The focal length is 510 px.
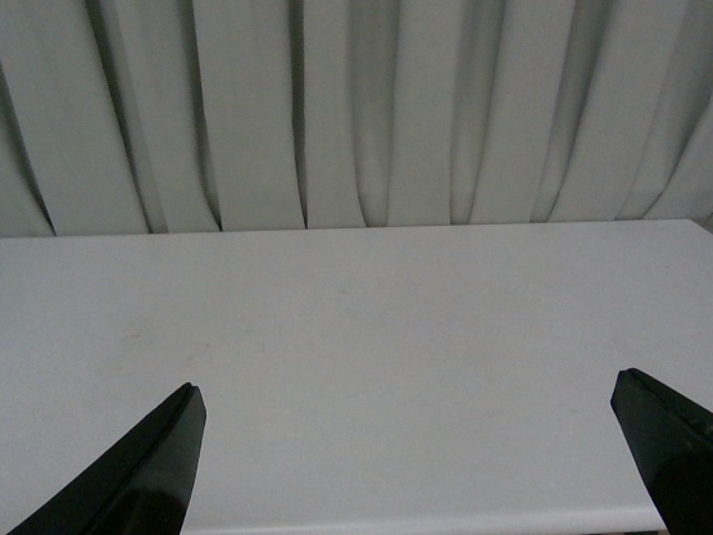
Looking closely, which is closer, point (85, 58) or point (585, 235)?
point (85, 58)

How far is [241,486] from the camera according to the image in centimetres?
38.2

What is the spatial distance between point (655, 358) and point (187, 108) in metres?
0.582

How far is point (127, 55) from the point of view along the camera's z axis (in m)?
0.553

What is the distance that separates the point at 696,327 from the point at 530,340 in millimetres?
197

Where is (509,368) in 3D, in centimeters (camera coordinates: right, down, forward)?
(15.0, 9.9, 50.2)

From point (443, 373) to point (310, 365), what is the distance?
129mm

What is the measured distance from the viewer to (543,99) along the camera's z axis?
1.927 ft

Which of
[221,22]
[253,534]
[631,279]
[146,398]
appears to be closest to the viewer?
[253,534]

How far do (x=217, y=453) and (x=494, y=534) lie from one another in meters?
0.219

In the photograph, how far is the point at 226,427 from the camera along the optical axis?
43.3 cm

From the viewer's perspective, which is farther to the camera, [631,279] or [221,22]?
[631,279]

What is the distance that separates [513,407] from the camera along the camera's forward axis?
0.458m

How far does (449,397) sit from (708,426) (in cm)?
40.1

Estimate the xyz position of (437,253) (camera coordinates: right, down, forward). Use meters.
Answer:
(0.109, -0.019, 0.692)

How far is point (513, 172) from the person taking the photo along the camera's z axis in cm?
62.8

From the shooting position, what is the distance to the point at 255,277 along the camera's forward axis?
0.652 m

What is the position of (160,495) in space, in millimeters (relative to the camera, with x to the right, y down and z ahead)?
(-31, 36, 79)

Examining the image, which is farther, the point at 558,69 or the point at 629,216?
the point at 629,216

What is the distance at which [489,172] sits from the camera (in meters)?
0.639

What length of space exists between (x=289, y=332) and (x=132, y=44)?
353mm

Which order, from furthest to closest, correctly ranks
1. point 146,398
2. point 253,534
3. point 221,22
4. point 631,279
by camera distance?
point 631,279 > point 221,22 > point 146,398 > point 253,534

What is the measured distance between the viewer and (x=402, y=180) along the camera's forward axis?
642 millimetres
